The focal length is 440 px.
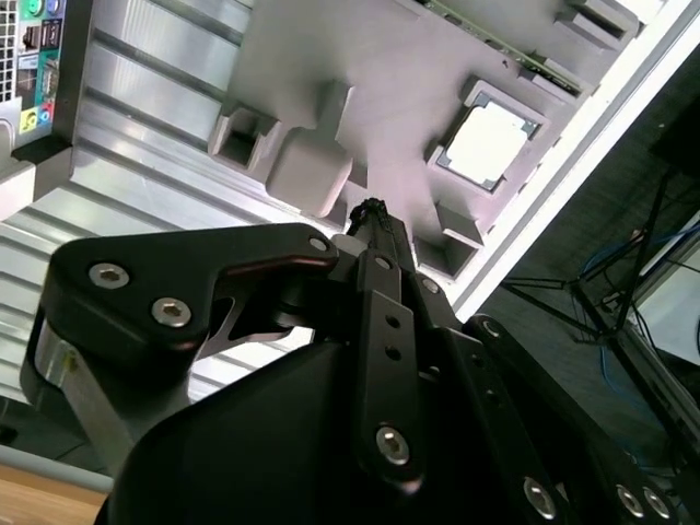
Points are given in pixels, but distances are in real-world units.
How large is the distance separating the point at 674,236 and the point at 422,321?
1157 millimetres

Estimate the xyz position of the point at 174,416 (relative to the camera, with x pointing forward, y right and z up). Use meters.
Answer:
(0.063, -0.025, -0.023)

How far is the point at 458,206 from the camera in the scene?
13.00 inches

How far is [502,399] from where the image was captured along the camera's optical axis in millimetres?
86

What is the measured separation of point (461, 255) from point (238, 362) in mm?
247

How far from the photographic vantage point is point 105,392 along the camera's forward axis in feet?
0.23

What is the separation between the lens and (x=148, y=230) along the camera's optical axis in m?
0.36

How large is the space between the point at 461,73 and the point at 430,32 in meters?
0.03

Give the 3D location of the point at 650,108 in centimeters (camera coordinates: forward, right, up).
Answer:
(107.3, 75.5, 37.6)

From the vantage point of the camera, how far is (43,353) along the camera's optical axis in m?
0.08

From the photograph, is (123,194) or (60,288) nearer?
(60,288)

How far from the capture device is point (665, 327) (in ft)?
4.16

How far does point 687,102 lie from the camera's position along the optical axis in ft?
3.49

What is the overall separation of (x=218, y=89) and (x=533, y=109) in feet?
0.70

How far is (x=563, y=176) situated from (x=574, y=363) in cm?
142.7

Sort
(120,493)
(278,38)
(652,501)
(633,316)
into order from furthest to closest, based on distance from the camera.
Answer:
(633,316), (278,38), (652,501), (120,493)

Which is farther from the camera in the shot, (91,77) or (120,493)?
(91,77)

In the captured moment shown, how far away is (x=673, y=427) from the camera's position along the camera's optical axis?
2.615ft

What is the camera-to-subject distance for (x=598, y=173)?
116.7cm

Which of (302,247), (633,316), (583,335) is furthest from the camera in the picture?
(583,335)

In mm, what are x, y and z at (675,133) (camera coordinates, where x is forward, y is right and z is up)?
(1088, 831, 318)

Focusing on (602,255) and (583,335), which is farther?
(583,335)

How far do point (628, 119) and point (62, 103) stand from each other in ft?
1.27
